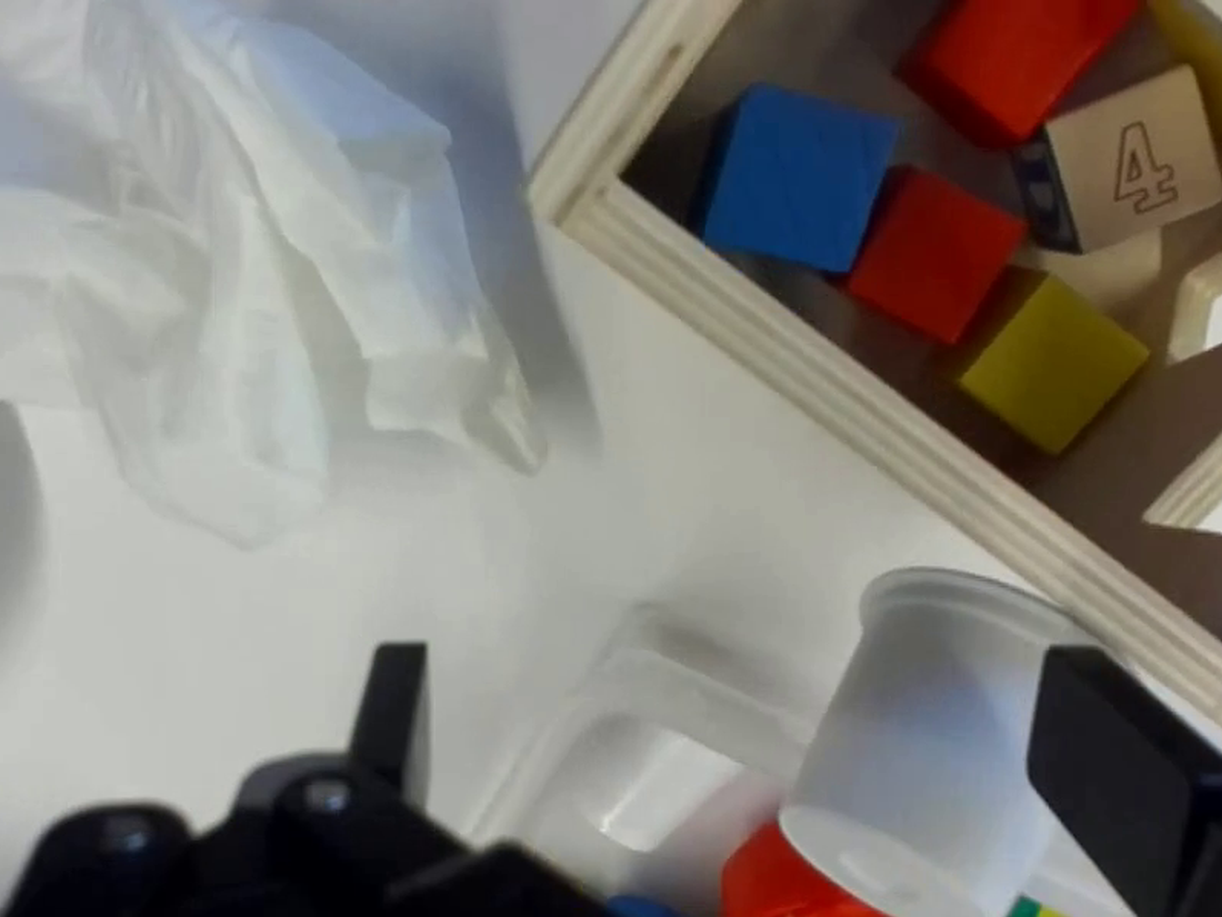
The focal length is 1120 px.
### If air were blown at the wooden cube seen at <1118, 174> from the photo's middle outward, which way would the wooden cube seen at <1118, 174> be pushed, left or right?
right

### Suppose the image were accidentally flipped top-to-bottom. On which side of centre would the white container seen at <914, 815> then be, right or left?
right

### Would pulling the red block seen at <942, 243> to the right bring it closer to the centre of the photo?
no

### Does dragging the white container seen at <914, 815> leftward take it away from the middle of the image?
no

